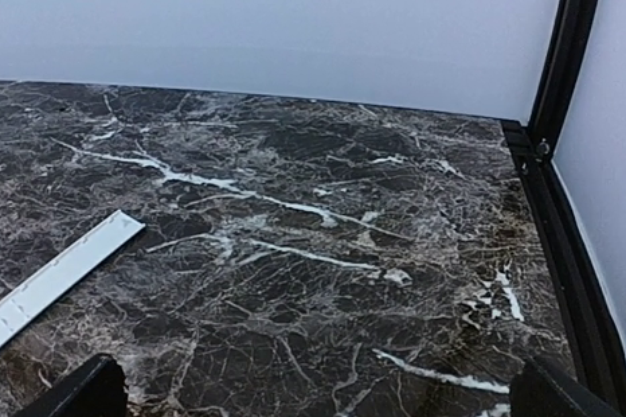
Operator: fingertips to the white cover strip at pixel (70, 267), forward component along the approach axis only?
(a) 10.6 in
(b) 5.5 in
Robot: b
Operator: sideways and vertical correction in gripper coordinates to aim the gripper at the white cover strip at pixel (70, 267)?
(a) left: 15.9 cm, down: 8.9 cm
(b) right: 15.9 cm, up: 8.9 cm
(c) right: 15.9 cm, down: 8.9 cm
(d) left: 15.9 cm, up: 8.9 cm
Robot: a
